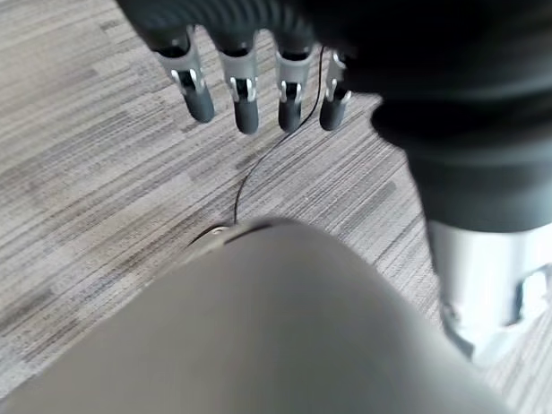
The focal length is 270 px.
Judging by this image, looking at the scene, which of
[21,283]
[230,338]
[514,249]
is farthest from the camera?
[21,283]

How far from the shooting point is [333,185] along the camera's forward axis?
2.237 feet

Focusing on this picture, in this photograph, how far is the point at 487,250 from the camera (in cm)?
10.6

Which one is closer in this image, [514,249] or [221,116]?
[514,249]

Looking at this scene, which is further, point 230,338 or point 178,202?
point 178,202

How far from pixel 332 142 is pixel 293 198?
0.631 ft

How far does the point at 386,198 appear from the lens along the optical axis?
72.8 centimetres

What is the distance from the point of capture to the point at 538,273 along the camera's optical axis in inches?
4.59

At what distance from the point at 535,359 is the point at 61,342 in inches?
49.40

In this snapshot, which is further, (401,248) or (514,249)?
(401,248)

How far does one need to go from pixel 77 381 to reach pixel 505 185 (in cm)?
19.7

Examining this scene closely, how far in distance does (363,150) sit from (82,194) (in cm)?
64.7

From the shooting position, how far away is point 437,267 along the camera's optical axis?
0.140 meters

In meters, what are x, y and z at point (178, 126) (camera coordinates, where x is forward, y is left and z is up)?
(0.586, 0.212, 0.175)

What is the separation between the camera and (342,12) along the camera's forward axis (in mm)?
55

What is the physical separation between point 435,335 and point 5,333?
2.093 ft

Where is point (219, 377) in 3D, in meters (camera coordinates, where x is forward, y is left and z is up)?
(0.117, 0.024, -0.072)

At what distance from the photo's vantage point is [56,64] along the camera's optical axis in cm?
52.7

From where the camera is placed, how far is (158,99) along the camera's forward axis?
582mm

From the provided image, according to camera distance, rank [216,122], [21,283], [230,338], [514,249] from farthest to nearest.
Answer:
[216,122] > [21,283] > [230,338] > [514,249]

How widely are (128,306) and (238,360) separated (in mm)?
102

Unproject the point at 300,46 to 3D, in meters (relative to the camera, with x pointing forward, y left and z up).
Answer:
(0.099, -0.009, 0.060)

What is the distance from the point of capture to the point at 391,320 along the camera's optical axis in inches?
5.95
